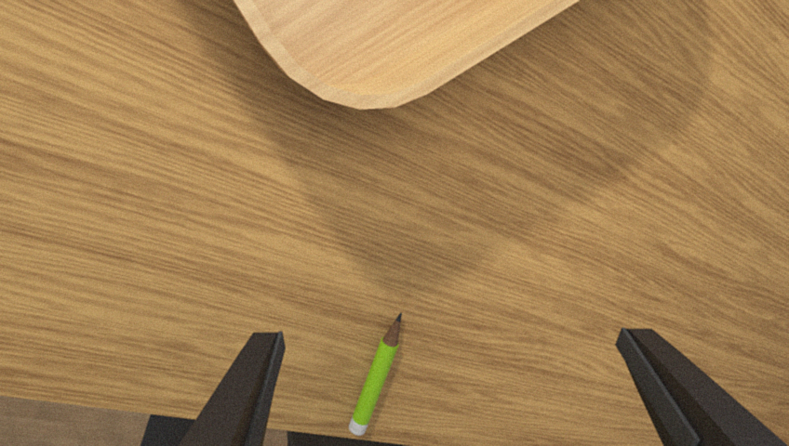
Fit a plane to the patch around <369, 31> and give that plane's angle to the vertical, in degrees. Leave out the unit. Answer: 90
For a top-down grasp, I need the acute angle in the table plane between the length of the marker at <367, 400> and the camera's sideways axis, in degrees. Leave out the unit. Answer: 70
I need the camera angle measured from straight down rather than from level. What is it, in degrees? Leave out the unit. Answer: 27
